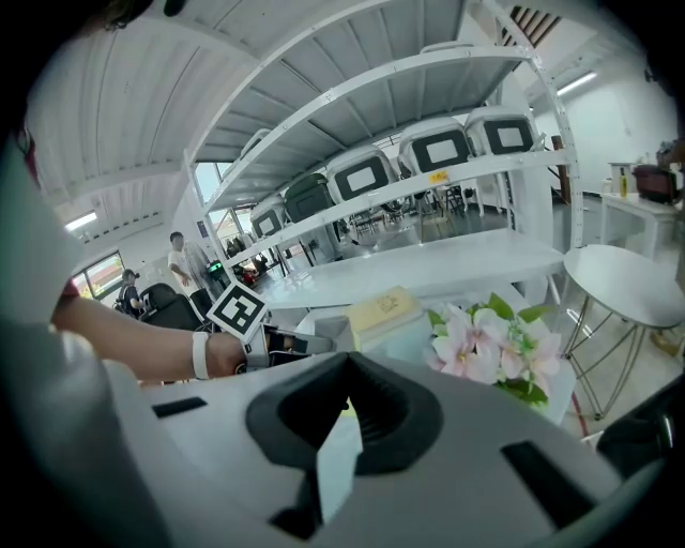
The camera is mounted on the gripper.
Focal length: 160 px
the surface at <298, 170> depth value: 1088 millimetres
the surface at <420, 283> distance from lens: 643 millimetres
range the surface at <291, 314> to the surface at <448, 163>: 2119 millimetres
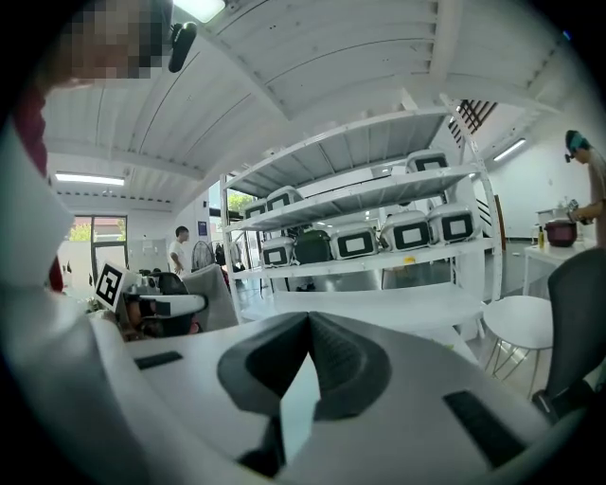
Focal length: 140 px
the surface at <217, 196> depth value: 4479 millimetres
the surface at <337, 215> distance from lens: 1420 millimetres
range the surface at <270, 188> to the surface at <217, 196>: 4202 millimetres
